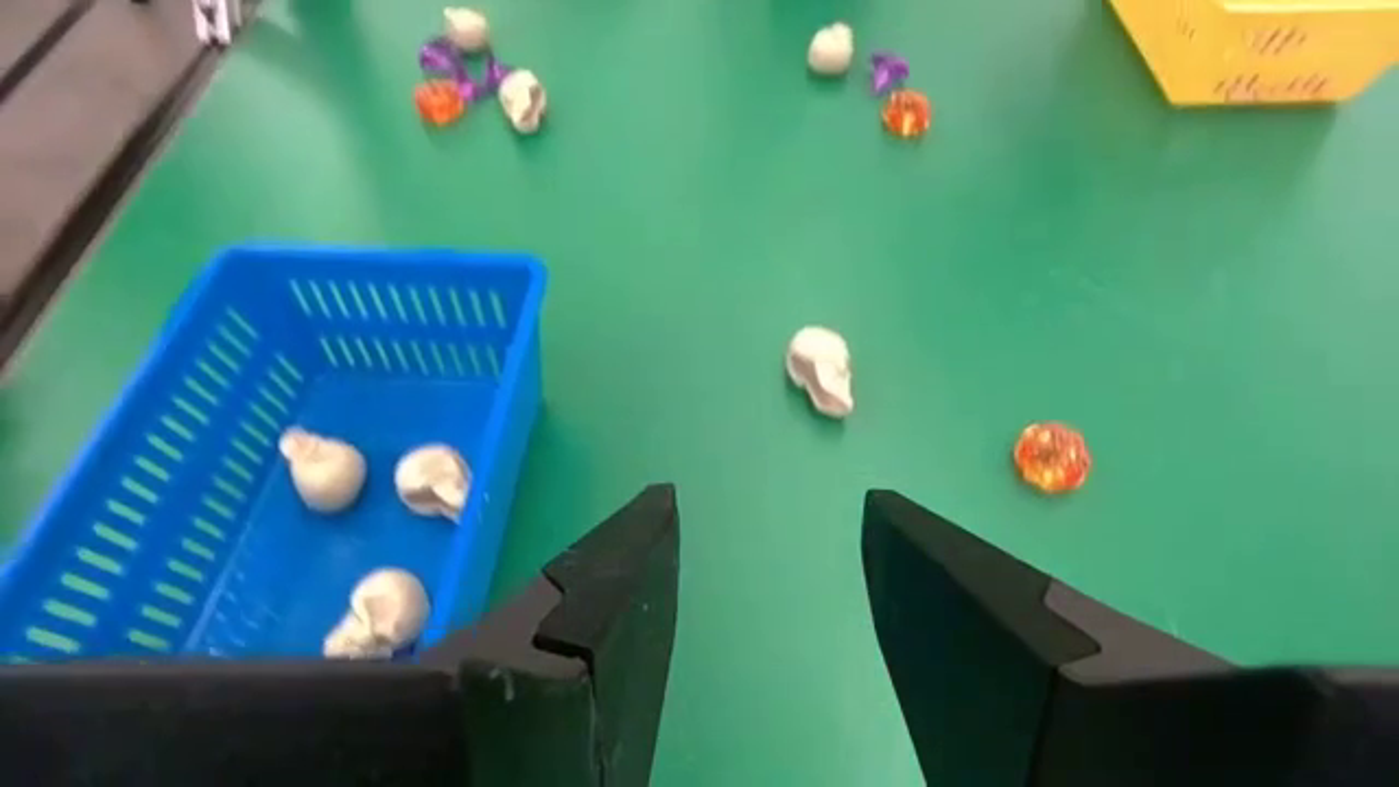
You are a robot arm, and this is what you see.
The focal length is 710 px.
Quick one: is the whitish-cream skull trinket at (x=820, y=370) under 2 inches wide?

yes

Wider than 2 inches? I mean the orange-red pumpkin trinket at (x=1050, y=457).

no

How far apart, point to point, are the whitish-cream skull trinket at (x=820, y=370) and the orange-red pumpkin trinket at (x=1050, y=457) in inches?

3.3

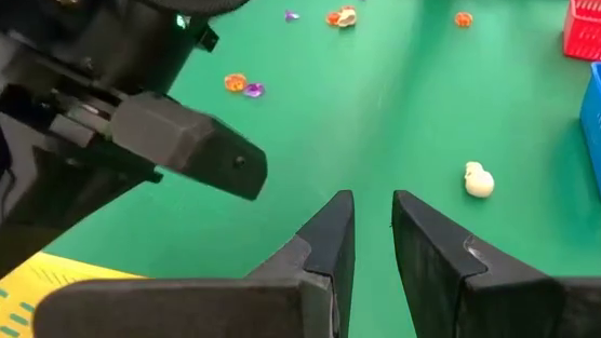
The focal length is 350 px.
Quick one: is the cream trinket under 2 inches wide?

yes

